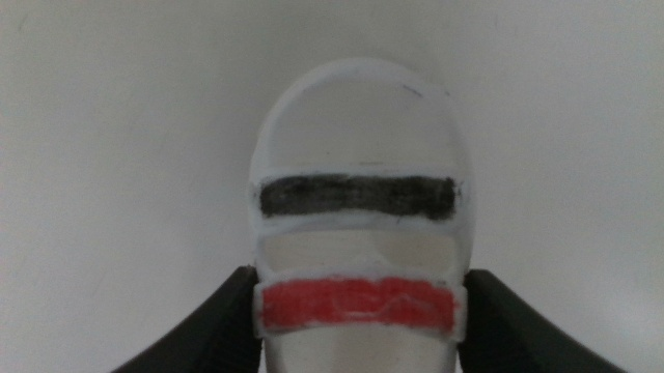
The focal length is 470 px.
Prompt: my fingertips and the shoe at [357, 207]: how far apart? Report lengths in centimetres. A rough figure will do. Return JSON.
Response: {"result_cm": 4}

